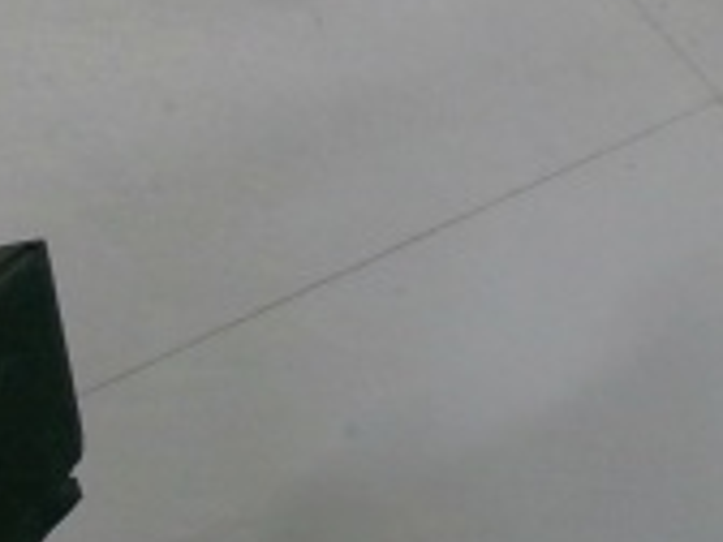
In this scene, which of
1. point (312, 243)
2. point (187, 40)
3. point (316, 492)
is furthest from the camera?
point (187, 40)

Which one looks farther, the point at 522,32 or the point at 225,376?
the point at 522,32

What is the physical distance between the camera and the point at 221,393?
140 millimetres

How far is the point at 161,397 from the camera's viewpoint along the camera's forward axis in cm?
14.0

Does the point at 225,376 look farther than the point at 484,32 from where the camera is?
No

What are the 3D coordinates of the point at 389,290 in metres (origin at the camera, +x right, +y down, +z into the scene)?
(0.005, 0.003, 0.151)

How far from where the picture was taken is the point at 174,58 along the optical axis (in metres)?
0.173

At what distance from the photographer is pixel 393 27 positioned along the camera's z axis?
18.1cm

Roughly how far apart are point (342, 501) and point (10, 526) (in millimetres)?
60

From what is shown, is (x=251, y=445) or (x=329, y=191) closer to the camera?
(x=251, y=445)

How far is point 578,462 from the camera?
13.7cm

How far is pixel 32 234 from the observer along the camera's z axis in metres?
0.153

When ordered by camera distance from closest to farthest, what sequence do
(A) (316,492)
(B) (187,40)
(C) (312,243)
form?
(A) (316,492), (C) (312,243), (B) (187,40)

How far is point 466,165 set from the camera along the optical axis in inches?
6.51

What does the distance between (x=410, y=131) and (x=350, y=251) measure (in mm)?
28

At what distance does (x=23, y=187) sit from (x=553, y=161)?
88mm

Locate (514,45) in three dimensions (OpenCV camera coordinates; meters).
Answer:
(0.030, -0.043, 0.181)

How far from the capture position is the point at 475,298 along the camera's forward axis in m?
0.151

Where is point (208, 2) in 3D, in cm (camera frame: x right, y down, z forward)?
(-2.7, -4.9, 18.1)

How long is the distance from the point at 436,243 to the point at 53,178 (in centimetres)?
6.2

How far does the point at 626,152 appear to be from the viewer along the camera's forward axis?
0.169 meters

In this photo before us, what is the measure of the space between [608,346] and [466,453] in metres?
0.031
